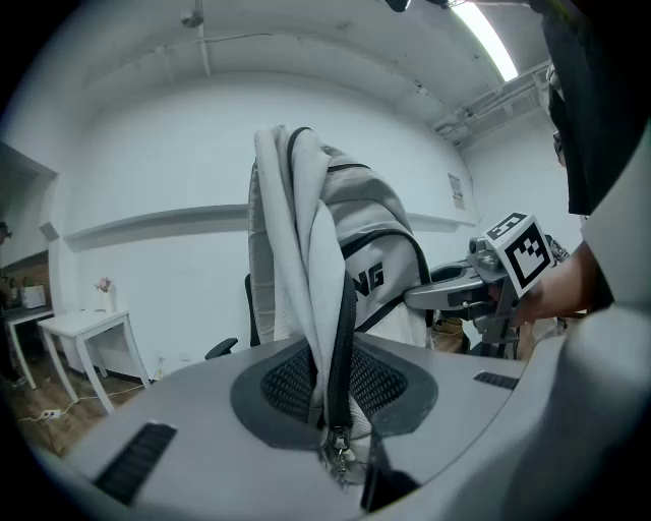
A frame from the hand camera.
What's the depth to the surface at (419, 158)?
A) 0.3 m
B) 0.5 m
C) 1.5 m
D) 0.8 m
C) 1.5 m
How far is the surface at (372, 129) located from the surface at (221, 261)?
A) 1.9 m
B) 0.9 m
A) 1.9 m
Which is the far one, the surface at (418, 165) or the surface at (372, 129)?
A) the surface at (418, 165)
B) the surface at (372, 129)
A) the surface at (418, 165)
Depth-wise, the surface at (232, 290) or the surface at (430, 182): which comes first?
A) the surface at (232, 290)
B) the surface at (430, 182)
A) the surface at (232, 290)
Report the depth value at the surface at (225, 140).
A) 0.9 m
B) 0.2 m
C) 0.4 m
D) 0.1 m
A) 0.9 m
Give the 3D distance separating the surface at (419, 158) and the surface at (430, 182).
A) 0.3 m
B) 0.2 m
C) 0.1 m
A) 0.3 m
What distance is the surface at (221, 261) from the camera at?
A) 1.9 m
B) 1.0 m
B) 1.0 m
